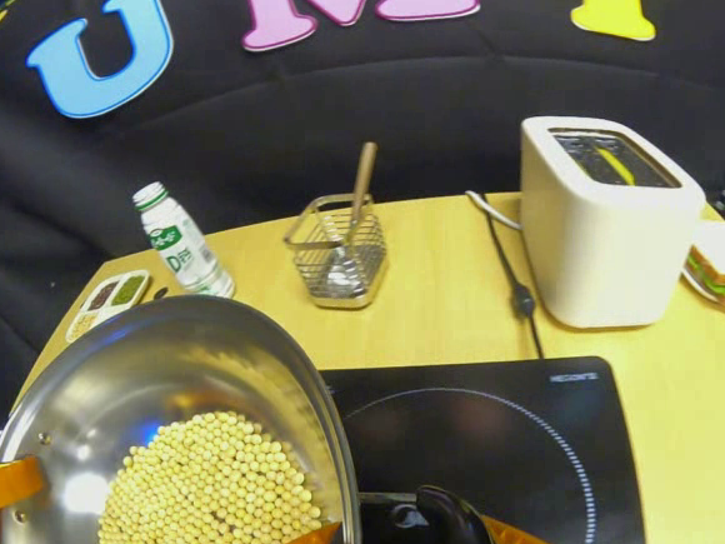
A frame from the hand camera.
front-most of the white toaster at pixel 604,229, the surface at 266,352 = The surface at 266,352
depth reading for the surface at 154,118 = 0.632 m
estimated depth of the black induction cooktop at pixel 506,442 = 0.222 m
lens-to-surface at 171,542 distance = 0.152 m
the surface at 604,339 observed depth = 0.322 m
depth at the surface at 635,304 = 0.297 m
